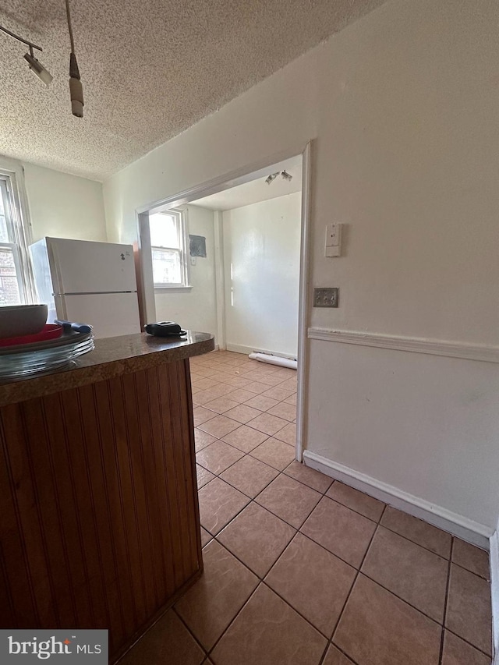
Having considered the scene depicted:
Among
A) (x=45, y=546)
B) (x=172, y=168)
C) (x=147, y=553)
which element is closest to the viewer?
(x=45, y=546)

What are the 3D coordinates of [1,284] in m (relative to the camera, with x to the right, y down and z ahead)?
(-2.54, -0.49, 2.66)

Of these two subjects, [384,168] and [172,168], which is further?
[172,168]

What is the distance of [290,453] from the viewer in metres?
1.84

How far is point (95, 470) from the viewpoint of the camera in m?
0.73

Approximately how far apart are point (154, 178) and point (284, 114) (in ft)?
4.87

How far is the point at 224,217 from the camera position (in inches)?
176

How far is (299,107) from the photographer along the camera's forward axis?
145 centimetres

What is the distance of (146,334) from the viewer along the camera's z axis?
1062 millimetres

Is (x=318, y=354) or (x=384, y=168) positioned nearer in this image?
(x=384, y=168)

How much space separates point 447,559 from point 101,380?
159 cm

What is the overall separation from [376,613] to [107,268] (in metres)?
3.01

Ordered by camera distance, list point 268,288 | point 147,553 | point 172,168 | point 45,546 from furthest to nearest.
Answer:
point 268,288 > point 172,168 > point 147,553 > point 45,546

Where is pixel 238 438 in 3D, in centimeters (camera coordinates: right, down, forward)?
(-8, 83, 203)

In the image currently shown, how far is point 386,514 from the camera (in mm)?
1369

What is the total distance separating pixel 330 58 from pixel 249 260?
9.65 feet

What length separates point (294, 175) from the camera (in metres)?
3.12

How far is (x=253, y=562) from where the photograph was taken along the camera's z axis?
113 cm

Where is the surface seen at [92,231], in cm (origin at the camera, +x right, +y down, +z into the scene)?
(-195, -125, 323)

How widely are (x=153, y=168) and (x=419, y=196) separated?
2346 mm

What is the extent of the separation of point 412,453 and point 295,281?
2.77m

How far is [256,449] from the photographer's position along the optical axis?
189cm

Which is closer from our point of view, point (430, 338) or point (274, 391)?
point (430, 338)
